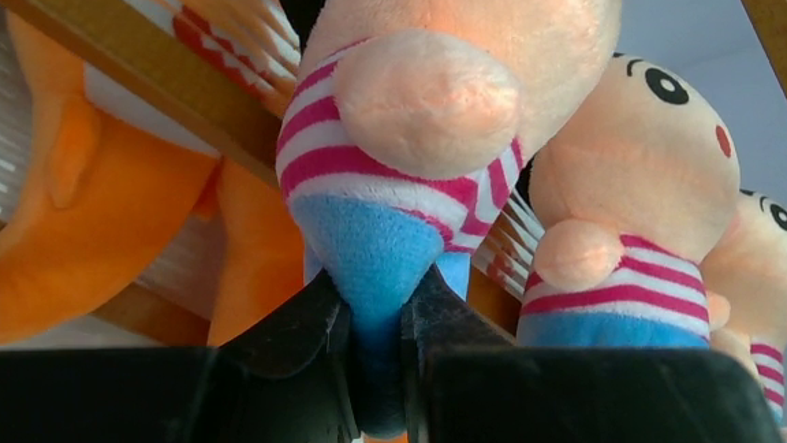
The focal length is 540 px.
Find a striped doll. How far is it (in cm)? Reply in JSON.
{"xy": [636, 182], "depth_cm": 20.8}
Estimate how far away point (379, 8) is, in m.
0.112
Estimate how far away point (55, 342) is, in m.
0.251
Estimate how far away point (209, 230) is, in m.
0.296
